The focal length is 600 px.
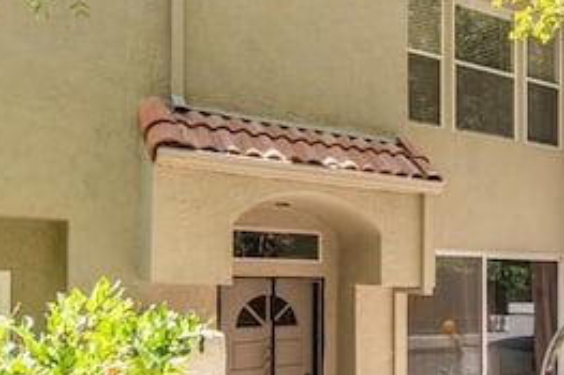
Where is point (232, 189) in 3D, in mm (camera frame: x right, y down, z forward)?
(-406, 42, 5851)

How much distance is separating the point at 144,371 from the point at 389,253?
375 cm

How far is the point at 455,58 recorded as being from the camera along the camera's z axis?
8.52 m

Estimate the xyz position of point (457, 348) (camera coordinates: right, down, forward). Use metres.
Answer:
(2.49, 2.27, 8.01)

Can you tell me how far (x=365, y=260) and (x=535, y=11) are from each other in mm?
3718

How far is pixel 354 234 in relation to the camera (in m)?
7.07

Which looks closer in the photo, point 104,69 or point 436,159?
point 104,69

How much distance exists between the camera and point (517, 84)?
347 inches

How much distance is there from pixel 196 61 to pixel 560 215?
586 centimetres

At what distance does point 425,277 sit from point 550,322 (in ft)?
10.9

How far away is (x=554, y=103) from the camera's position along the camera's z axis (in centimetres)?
908

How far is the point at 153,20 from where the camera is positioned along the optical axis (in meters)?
6.37

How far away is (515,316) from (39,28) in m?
6.86

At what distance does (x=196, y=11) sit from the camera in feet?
21.5

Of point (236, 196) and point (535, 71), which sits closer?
point (236, 196)

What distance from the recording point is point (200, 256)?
570cm

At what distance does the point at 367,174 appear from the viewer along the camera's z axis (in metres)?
6.15

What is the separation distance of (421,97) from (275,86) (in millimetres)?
2473

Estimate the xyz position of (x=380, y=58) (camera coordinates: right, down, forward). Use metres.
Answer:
(1.23, -1.52, 7.28)

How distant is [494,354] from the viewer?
8155 millimetres

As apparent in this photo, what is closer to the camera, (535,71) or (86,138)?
(86,138)
